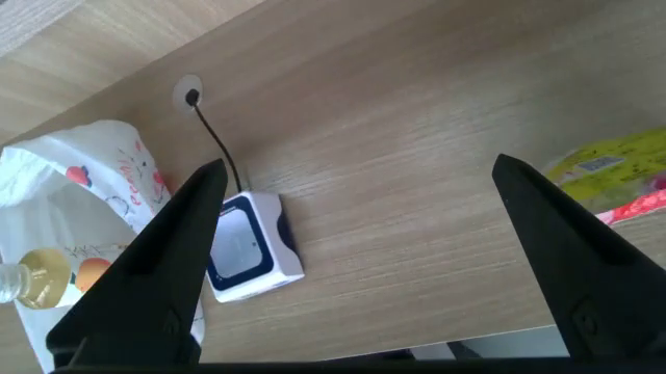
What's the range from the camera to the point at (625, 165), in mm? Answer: 238mm.
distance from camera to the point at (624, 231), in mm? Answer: 303mm.
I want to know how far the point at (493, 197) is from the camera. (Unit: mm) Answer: 342mm.
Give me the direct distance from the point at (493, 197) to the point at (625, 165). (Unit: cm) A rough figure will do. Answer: 12cm.
